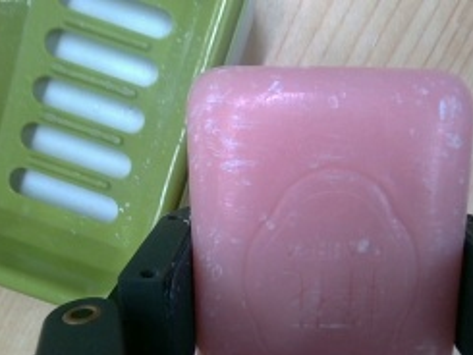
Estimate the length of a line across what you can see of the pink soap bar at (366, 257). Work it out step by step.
True size ≈ 4.4 cm
Endpoints: (195, 257), (460, 257)
Size in pixels = 460 - 195 = 265 px
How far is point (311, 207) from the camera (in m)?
0.064
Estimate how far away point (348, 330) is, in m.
0.070
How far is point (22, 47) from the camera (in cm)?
14.5
